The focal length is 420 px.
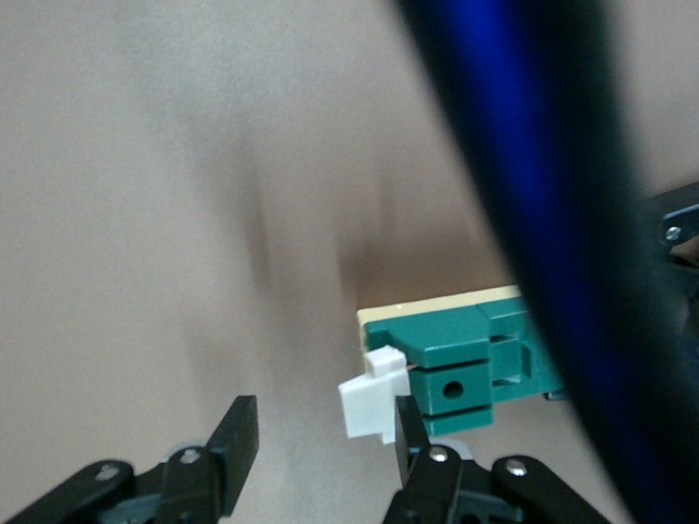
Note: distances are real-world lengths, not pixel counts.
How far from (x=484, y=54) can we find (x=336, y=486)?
0.736 feet

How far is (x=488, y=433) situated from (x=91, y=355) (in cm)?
20.4

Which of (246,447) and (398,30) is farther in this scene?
(398,30)

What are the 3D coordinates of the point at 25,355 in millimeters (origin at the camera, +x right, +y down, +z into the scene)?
(-149, 42, 191)

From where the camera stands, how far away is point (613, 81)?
0.188 meters

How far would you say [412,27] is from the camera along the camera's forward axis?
0.571 ft

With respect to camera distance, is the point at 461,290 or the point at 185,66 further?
the point at 461,290

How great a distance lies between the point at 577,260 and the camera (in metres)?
0.206

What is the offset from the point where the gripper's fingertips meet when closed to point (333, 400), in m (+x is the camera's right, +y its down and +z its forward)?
(0.001, 0.009, 0.049)

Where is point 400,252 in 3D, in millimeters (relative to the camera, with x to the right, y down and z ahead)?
(22, -5, 198)

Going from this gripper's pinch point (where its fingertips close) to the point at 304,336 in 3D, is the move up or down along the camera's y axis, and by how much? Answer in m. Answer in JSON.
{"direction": "up", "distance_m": 0.025}

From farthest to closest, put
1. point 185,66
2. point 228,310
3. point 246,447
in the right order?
point 228,310
point 185,66
point 246,447

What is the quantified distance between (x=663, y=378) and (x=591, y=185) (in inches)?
4.19

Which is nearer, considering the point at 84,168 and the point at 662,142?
the point at 84,168

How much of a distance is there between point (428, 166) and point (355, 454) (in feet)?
0.499

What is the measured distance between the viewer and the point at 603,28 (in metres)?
0.182

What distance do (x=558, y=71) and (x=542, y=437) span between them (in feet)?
0.614

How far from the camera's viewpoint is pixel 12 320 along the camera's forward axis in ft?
0.613

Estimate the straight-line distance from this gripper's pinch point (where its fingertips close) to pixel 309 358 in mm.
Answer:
46

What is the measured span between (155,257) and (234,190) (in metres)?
0.046

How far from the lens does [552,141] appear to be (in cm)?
19.2

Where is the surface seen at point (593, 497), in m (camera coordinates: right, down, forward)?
(0.142, 0.138, 0.247)

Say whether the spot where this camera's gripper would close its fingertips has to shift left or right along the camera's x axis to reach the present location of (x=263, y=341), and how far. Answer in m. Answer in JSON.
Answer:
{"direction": "left", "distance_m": 0.031}

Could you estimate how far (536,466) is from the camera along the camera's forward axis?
0.105m

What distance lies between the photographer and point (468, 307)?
0.627ft

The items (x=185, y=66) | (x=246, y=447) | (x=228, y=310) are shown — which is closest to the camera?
(x=246, y=447)

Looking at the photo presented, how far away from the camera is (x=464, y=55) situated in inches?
7.04
